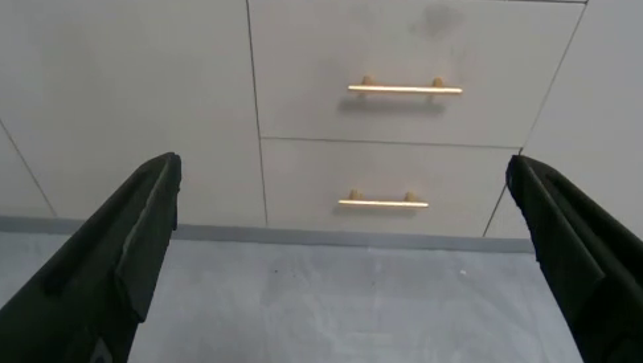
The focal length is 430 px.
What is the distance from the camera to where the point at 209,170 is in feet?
2.347

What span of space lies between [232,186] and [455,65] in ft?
1.339

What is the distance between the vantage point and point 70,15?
52.5cm

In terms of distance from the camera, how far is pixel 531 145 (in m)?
0.668

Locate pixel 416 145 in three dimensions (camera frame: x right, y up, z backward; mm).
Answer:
(147, 57, -673)

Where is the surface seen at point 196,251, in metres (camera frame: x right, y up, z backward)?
(-0.243, -0.134, -0.831)

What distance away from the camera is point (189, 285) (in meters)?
0.791

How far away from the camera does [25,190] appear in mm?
755

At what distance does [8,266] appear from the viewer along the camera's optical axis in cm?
80.1

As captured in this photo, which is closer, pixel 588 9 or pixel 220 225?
pixel 588 9

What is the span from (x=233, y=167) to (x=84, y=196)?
0.292 metres

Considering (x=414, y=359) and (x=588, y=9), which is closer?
(x=588, y=9)

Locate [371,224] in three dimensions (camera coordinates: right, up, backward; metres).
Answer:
(0.094, -0.081, -0.821)

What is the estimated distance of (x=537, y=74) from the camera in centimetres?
58.2

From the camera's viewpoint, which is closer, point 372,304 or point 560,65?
point 560,65

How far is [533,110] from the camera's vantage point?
0.624 metres

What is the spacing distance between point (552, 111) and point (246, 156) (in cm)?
46.5

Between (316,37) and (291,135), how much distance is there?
0.543 ft

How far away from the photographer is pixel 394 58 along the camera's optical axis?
1.859 feet

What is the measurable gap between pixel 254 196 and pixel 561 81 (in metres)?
0.507

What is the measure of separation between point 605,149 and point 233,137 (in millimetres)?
582
